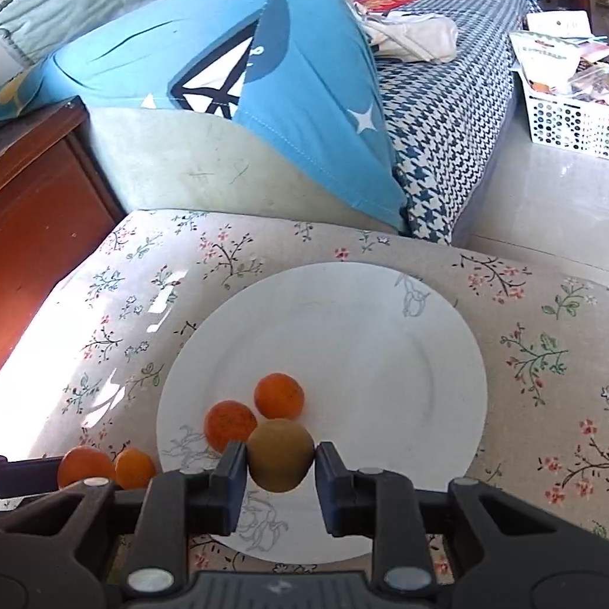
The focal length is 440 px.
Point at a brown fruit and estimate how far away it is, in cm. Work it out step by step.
Position in the image: (279, 446)
Endpoints: (278, 419), (284, 491)
Apparent size = √((284 - 278)² + (491 - 419)²) = 72 px
Actual size ≈ 2.4 cm
Distance from the camera = focal length × actual size / apparent size = 440 × 2.4 / 72 = 14.7 cm
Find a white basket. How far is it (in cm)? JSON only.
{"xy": [559, 122], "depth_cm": 81.2}
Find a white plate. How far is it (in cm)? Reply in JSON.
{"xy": [387, 363], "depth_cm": 26.4}
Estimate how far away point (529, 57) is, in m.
0.725
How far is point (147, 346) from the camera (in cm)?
34.3
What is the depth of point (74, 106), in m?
0.374
